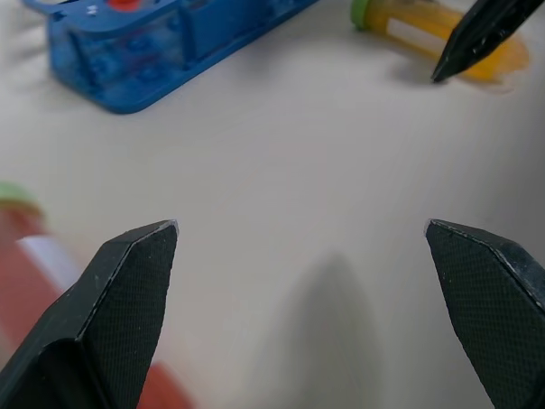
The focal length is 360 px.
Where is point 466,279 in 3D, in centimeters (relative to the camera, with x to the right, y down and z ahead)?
(4.4, 1.7, 8.2)

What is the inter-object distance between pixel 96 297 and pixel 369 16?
253 millimetres

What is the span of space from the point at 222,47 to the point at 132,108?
72 mm

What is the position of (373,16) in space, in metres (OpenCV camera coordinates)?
(0.069, -0.129, 0.243)

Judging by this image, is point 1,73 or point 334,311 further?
point 1,73

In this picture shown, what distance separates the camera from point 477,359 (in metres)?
0.078

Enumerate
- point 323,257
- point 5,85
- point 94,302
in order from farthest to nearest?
point 5,85, point 323,257, point 94,302

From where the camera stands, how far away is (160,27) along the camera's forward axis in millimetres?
189

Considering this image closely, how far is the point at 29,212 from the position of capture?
124mm

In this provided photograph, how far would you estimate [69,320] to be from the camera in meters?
0.057

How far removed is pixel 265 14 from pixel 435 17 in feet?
0.359

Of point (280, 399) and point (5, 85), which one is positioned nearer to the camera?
point (280, 399)

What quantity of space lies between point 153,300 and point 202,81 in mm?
160

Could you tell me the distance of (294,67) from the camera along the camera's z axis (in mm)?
220

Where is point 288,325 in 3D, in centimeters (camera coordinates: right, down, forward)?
(0.5, 4.0, 11.9)

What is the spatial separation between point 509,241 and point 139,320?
0.079 metres

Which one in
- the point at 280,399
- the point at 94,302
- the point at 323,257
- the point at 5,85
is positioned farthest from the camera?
the point at 5,85

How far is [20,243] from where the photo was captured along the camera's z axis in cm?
11.0

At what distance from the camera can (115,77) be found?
0.646 feet

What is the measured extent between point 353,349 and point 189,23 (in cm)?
17.8

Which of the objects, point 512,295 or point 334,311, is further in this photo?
point 334,311

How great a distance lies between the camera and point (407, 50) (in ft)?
0.769

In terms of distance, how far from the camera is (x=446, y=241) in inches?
3.56
